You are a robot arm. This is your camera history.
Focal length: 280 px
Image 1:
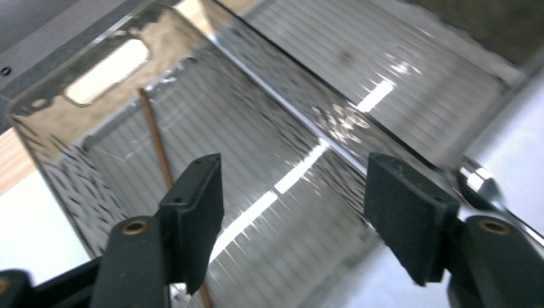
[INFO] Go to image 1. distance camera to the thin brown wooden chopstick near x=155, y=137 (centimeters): 27.4
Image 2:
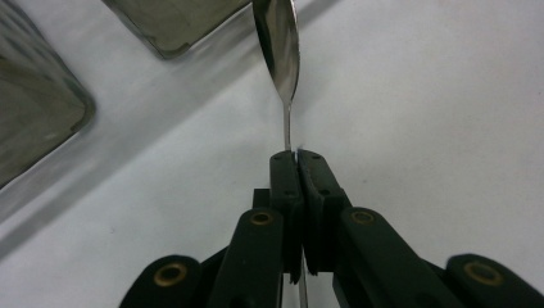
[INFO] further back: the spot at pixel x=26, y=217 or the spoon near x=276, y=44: spot at pixel x=26, y=217
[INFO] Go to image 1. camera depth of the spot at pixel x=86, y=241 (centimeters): 17.4
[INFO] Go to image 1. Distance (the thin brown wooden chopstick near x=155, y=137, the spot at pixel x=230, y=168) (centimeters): 8.3
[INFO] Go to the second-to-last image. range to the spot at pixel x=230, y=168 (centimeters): 25.9
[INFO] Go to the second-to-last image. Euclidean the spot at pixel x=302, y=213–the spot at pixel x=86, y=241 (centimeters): 15.5
